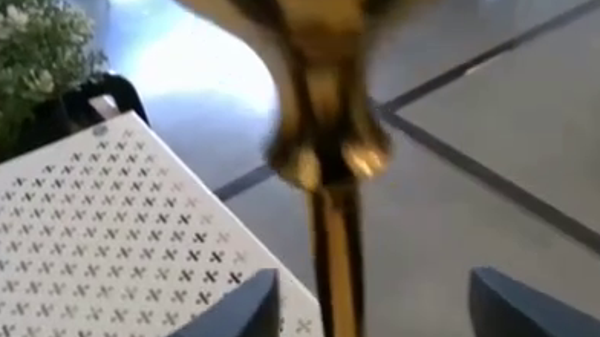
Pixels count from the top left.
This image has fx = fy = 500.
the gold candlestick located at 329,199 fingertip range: 51 millimeters
